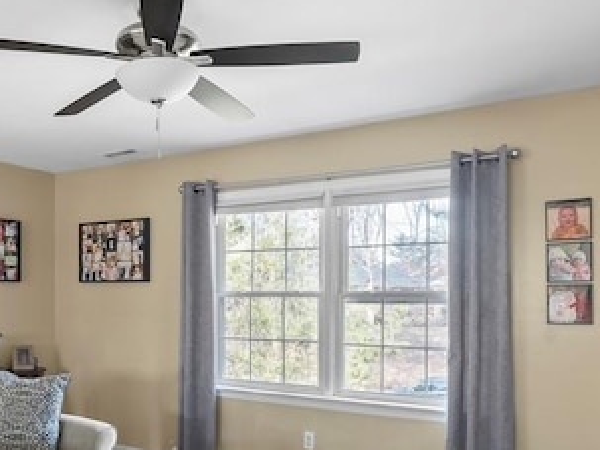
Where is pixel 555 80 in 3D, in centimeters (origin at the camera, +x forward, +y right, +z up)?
(327, 124, 69)

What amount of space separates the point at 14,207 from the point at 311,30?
3143mm

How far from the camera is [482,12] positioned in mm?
2527

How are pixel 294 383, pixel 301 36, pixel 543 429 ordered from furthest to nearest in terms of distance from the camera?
pixel 294 383
pixel 543 429
pixel 301 36

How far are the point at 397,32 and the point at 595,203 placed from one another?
1.45 m

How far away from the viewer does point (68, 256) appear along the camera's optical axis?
4.89 m

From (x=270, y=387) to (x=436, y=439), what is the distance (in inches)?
45.3

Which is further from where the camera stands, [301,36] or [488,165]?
[488,165]

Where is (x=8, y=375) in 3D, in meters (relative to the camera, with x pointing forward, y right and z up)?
(3.00, -1.59, -0.82)

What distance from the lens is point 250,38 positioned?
2.62m

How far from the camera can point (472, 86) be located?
330cm

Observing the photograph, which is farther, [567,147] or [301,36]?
[567,147]

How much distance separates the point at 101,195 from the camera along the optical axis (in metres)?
4.78

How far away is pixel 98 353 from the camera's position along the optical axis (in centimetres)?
464

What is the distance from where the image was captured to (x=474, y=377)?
330 centimetres

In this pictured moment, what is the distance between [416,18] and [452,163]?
115cm

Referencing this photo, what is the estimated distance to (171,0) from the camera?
1.80 metres

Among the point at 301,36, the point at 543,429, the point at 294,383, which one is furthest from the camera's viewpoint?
the point at 294,383

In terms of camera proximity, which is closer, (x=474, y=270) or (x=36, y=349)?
(x=474, y=270)

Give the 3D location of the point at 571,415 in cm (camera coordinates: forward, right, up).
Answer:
(323, 140, -101)

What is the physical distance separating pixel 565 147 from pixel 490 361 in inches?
46.6

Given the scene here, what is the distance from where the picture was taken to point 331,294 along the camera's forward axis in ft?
12.9

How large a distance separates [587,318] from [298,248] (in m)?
1.74
